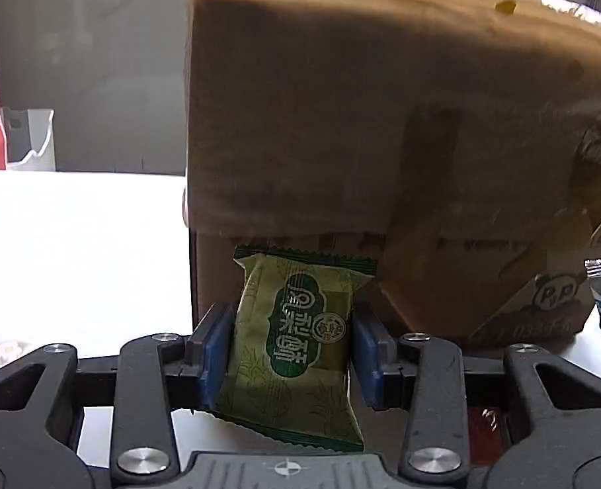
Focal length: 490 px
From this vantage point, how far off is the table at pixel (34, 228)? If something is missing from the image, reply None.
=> Close to 39.6 cm.
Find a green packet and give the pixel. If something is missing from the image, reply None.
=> (291, 347)
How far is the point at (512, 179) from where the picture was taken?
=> Estimated at 24.6 cm.
